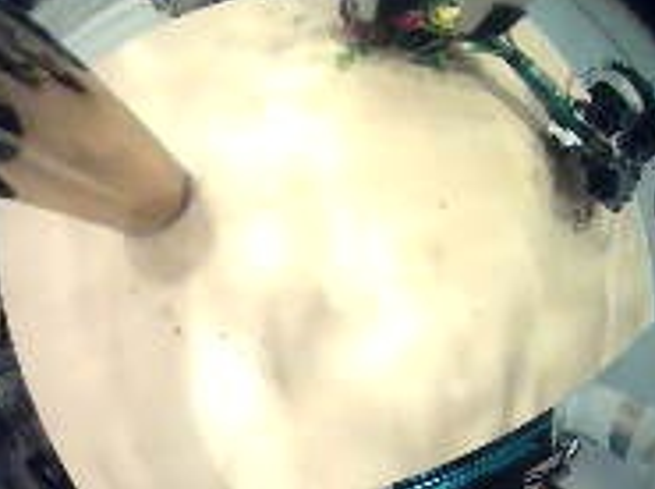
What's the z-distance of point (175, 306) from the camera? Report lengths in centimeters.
25.2
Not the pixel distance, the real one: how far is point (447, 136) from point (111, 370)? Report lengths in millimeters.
507
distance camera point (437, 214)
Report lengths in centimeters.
31.0
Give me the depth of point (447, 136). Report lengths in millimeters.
334
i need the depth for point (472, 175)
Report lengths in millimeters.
328
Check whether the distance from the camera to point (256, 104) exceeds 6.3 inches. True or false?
True
